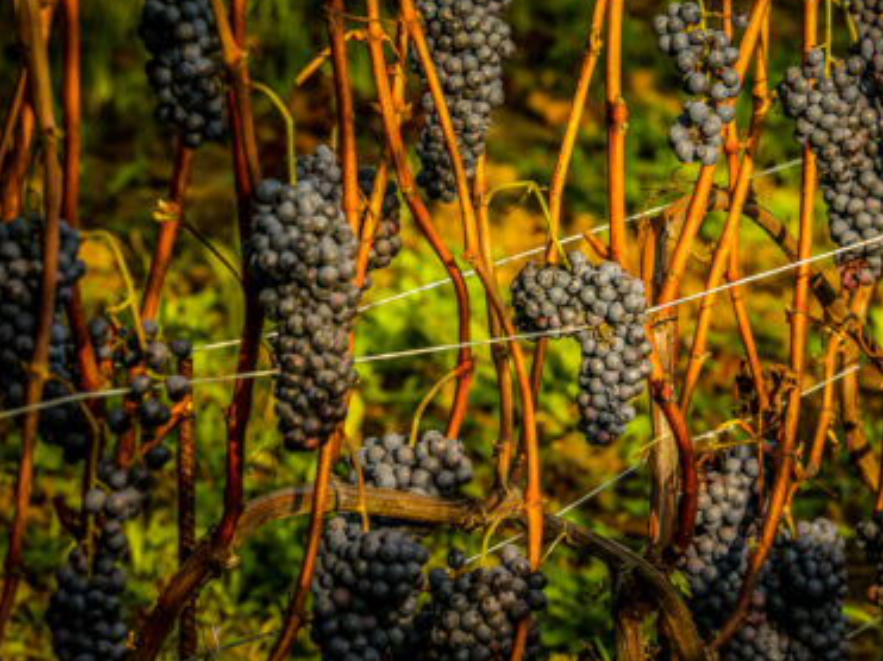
Question: The ripe grape bunch near (x=305, y=303) is how far from the camera (cm)?
Answer: 102.9 centimeters

Question: How long does the ripe grape bunch near (x=305, y=303) measure from end to end (cm)?
Answer: 16.2 centimeters

